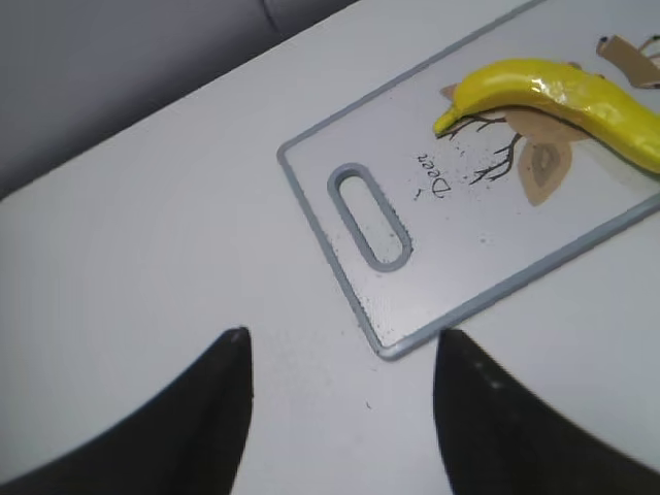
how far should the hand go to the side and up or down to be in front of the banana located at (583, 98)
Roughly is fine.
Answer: right by 182mm, then up by 33mm
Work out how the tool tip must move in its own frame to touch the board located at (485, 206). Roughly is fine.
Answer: right by 115mm, then down by 47mm, then forward by 277mm
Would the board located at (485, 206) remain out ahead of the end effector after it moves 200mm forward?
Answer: yes
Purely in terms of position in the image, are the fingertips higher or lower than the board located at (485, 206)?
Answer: lower
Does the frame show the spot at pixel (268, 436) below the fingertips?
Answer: yes
